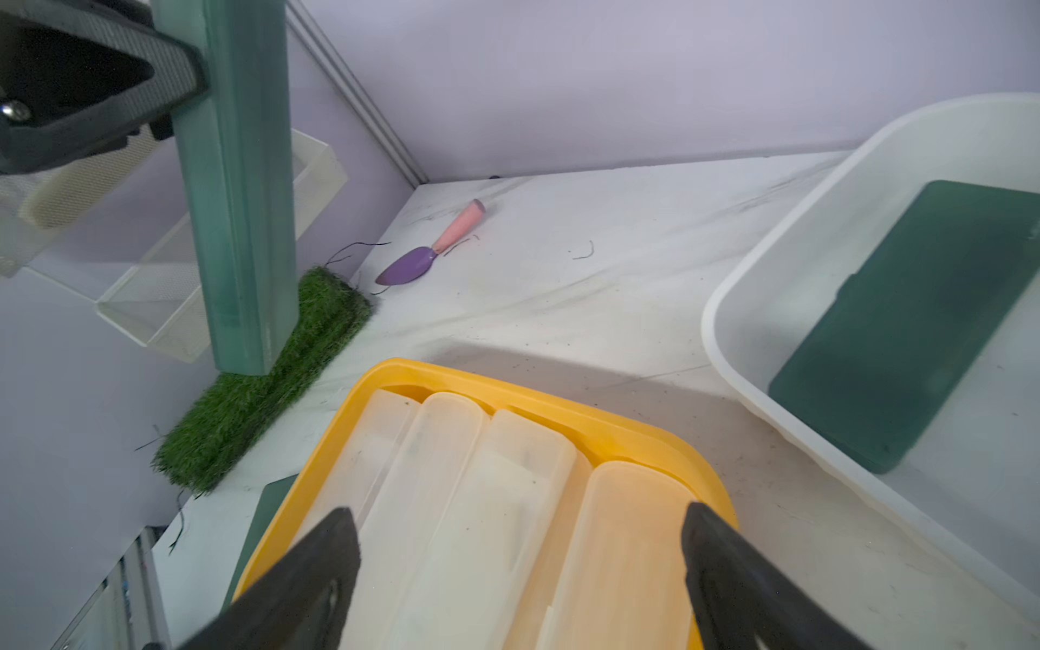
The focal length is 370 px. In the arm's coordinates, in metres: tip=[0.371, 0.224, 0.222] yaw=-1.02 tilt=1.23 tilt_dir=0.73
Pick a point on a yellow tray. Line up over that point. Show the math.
Yellow tray: pixel (608, 436)
Spot straight below the gripper: (646, 602)
Error right in the image ≈ -0.001 m
Error up in the image ≈ 0.080 m
Image right, in the arm's axes = (cos(yaw), sin(yaw)) = (cos(-1.02), sin(-1.02)) = (0.523, -0.852)
Image up, in the arm's axes = (-sin(yaw), cos(yaw)) = (0.852, 0.523)
Move = error right × image right + error up × image up = -0.001 × (0.523, -0.852) + 0.080 × (0.852, 0.523) = (0.068, 0.043) m
Goal = tip + move = (0.371, 0.224) + (0.068, 0.043) = (0.439, 0.267) m
Length of the move = √(0.068² + 0.043²) = 0.080 m
Already lined up (within 0.02 m)? 0.080 ≥ 0.02, so no
